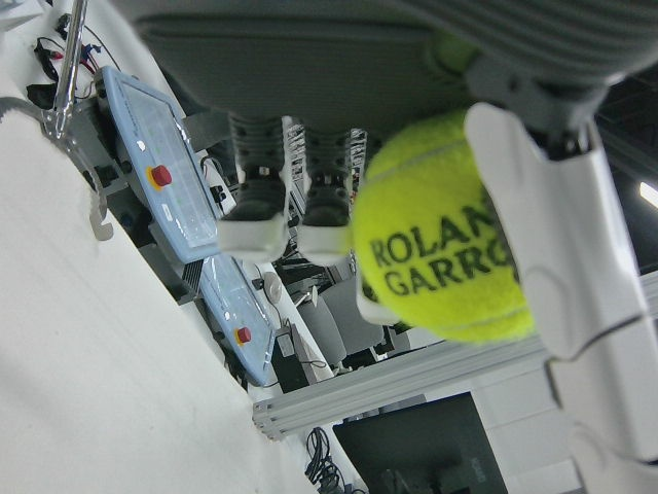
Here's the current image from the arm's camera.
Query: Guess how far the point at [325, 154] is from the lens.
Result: about 17.3 cm
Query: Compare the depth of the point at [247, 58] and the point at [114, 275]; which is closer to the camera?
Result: the point at [247, 58]
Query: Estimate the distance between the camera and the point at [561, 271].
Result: about 7.7 cm
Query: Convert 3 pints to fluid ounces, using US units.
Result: 48 US fluid ounces
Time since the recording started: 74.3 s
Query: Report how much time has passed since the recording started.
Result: 74.3 seconds have passed since the recording started.
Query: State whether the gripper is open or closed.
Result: The gripper is closed around an object.
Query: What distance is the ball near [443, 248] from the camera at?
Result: about 10.5 cm
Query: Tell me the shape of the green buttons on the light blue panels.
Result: Round, but they're red, not green.
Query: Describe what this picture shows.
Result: A robotic hand with black and white fingers holds a yellow-green tennis ball above a white surface, with light blue control panels, cables and a dark screen in the background.
